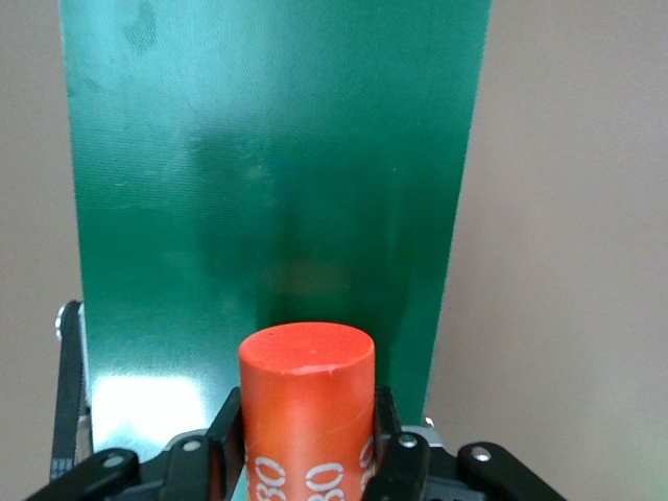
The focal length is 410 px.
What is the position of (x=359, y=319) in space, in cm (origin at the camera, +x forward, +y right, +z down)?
(17.1, 0.9, 2.7)

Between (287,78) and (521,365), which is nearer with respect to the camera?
(287,78)

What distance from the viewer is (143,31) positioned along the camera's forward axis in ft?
0.45

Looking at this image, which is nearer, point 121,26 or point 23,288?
point 121,26

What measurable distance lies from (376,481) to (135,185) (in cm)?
12.8

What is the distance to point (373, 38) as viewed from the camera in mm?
143

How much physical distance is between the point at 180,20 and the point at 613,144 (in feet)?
0.80

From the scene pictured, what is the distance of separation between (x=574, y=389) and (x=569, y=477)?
2.99 inches

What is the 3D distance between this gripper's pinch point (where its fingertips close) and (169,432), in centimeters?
6.8

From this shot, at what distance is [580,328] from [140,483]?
272 mm

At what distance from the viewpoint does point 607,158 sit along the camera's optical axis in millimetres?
243

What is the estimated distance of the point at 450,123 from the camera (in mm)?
152

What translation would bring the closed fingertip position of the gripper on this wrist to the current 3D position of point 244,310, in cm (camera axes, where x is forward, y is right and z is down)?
(0.2, -2.8, -3.9)

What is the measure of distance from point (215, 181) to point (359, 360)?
0.09 m

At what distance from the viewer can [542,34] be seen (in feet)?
0.72

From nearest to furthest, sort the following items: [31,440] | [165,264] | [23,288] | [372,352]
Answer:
[372,352] → [165,264] → [23,288] → [31,440]

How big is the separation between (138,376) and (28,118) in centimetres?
14.5

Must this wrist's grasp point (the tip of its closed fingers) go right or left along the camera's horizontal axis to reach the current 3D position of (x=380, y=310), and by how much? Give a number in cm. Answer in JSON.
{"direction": "right", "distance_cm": 2.8}

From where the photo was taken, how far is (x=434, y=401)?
273 millimetres

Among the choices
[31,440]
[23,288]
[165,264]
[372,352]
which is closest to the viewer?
[372,352]

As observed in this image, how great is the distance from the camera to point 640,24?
8.85 inches

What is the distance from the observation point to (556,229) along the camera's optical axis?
25.1cm

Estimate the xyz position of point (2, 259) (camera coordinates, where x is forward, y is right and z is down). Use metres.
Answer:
(0.220, -0.184, 0.002)

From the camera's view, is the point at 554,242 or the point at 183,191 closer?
the point at 183,191

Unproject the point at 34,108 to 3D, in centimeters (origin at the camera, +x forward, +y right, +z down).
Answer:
(20.3, -15.3, -7.4)

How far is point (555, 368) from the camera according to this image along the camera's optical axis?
27.7 cm

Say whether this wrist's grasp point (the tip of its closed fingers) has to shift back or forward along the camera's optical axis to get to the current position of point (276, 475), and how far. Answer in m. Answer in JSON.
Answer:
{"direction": "back", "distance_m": 0.043}
